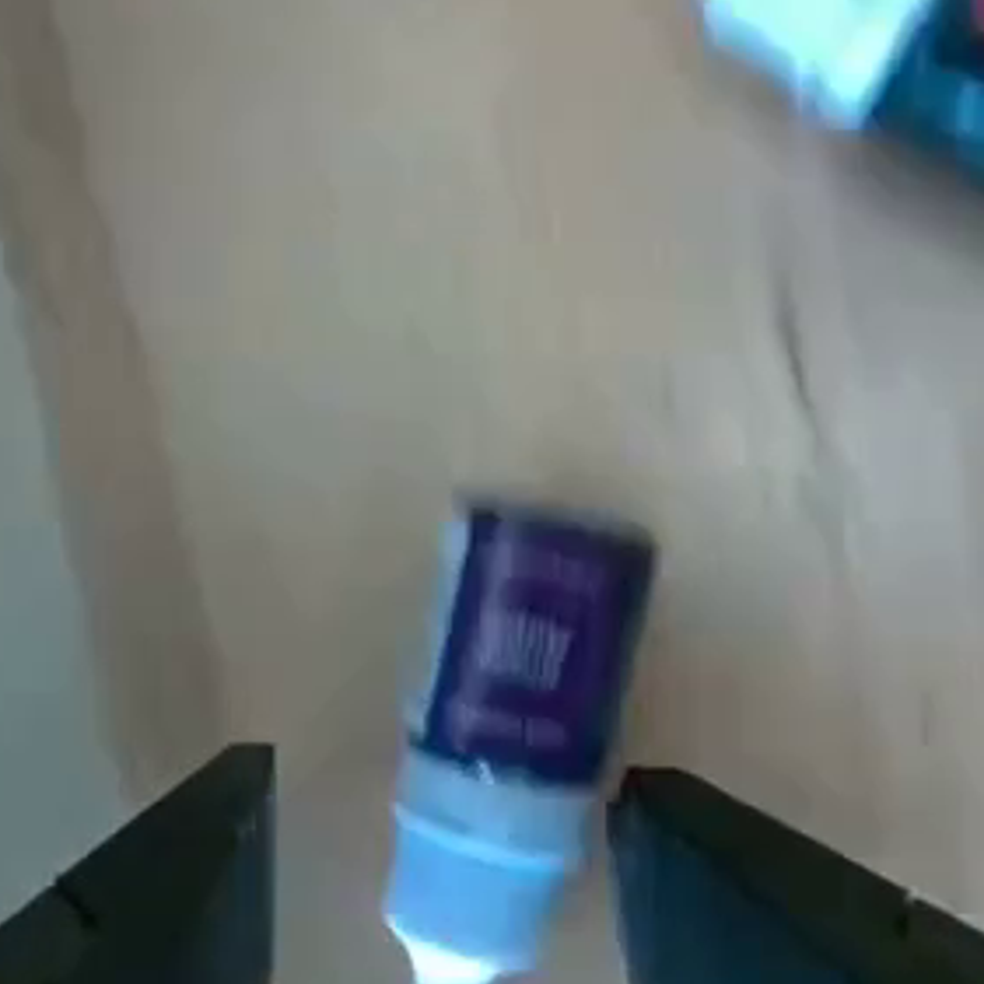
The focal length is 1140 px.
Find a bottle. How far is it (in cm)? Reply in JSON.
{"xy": [544, 569], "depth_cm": 10.0}
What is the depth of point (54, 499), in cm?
12.5
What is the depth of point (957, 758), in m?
0.11
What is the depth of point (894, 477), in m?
0.11
